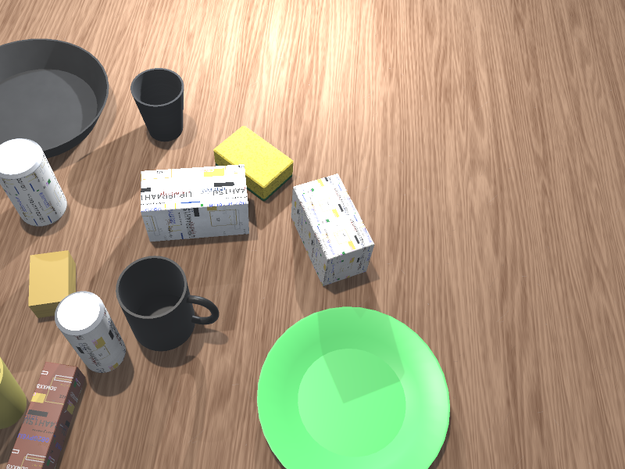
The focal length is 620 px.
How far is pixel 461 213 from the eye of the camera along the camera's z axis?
0.947 metres

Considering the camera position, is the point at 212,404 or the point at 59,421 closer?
the point at 59,421

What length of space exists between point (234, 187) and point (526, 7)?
2.419 feet

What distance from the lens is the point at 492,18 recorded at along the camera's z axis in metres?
1.183

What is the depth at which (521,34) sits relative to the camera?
3.822 ft

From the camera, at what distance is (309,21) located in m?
1.145

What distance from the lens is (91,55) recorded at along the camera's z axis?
3.290ft

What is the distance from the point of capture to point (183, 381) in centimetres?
78.6

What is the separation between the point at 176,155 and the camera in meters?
0.967

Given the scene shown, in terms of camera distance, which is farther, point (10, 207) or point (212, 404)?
point (10, 207)

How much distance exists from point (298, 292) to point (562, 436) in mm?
385

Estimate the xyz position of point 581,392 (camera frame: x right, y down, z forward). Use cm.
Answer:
(35.3, 20.6, 81.4)

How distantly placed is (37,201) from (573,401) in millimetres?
756

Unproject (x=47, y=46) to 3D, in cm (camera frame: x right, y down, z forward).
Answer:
(-43.5, -30.8, 101.9)

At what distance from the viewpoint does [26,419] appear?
709 mm

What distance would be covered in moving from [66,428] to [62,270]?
7.88 inches

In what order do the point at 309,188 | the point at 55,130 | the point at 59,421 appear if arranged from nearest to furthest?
the point at 59,421 → the point at 309,188 → the point at 55,130

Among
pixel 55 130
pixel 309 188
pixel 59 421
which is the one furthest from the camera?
pixel 55 130

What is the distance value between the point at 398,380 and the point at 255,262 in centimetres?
25.4

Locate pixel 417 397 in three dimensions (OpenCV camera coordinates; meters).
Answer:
(0.133, 0.206, 0.787)

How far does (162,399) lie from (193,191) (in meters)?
0.272

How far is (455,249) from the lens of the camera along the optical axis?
0.913 metres
